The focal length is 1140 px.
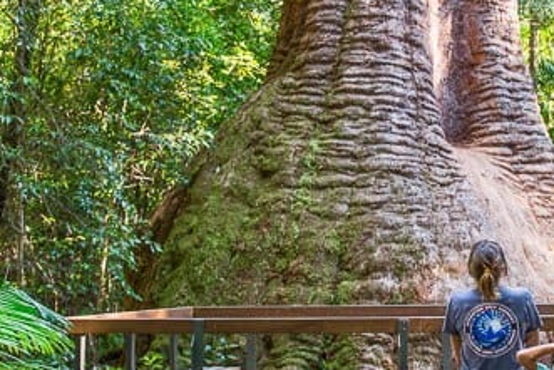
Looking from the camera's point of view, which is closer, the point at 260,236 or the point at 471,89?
the point at 260,236

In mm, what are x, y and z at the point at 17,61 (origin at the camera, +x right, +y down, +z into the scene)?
(-2238, -1072, 10225)

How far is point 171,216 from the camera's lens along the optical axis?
1203cm

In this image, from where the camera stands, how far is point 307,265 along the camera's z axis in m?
10.6

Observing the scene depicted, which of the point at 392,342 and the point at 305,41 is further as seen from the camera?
the point at 305,41

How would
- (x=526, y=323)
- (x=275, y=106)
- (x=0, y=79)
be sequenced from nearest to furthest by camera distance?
1. (x=526, y=323)
2. (x=0, y=79)
3. (x=275, y=106)

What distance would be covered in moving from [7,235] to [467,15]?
593cm

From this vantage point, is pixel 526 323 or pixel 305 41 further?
pixel 305 41

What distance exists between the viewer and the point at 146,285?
11.7 m

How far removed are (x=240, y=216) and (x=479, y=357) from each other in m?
5.95

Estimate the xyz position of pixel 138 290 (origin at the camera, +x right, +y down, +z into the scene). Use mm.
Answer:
(-1423, 1090, 11956)

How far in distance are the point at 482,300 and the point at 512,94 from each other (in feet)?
25.6

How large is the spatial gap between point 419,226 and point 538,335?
128 inches

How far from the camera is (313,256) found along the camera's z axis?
1065cm

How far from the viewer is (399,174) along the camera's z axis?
11.1m

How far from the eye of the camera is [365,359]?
9.88m

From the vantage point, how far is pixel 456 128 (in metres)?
12.9

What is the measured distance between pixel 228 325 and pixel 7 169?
334 cm

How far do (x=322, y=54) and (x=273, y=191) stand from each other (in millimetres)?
1698

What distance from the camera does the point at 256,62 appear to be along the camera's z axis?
1671cm

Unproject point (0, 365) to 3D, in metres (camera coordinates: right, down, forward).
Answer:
(-1.13, 0.74, 4.81)

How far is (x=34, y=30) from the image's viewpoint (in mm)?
10306

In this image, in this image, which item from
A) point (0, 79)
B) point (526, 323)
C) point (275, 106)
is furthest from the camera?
point (275, 106)
